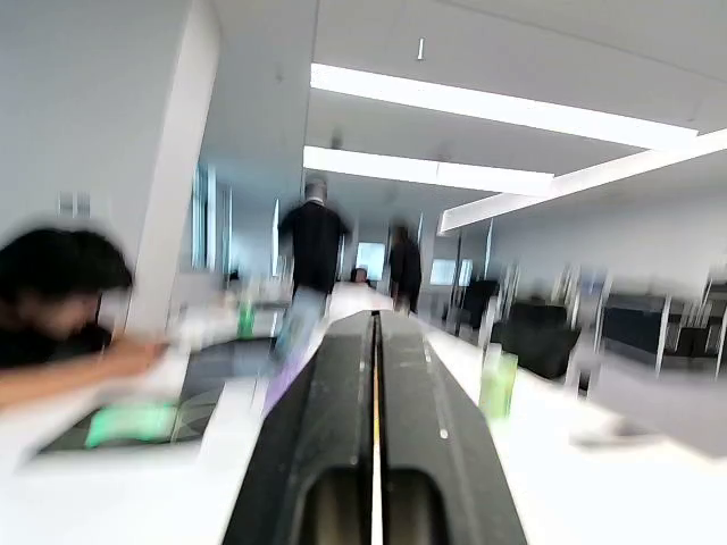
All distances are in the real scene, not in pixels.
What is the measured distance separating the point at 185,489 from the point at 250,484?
1.682 ft

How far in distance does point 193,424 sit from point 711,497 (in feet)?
2.73

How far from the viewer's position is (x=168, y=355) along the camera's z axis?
104.6 centimetres

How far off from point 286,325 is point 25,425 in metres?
0.62

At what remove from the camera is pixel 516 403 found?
81.7cm

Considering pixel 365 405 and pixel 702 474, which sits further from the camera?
pixel 702 474

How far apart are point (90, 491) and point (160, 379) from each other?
0.45m

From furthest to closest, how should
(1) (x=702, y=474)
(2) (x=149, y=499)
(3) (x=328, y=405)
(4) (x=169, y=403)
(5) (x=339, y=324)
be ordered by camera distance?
(4) (x=169, y=403) > (1) (x=702, y=474) > (2) (x=149, y=499) > (5) (x=339, y=324) > (3) (x=328, y=405)

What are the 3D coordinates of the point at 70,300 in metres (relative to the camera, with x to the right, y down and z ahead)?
(-0.668, 0.008, 0.768)

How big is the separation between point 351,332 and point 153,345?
3.347 feet

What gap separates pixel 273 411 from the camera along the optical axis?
0.210ft

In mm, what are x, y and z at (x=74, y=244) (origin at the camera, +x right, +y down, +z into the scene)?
(-645, -114, 750)

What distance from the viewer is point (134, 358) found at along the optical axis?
2.702 feet

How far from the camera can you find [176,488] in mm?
456

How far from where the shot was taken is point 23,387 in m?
0.64

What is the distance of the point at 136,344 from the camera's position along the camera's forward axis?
933 millimetres

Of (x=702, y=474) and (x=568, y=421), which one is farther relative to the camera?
(x=568, y=421)

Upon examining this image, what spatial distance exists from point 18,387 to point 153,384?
23.5cm

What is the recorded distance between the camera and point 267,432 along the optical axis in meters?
0.06

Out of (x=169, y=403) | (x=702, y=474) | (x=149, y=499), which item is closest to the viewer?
(x=149, y=499)

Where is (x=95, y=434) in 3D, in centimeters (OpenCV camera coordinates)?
(-44.5, 22.3, 55.7)

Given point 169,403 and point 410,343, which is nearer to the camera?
point 410,343

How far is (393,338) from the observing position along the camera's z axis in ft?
0.25
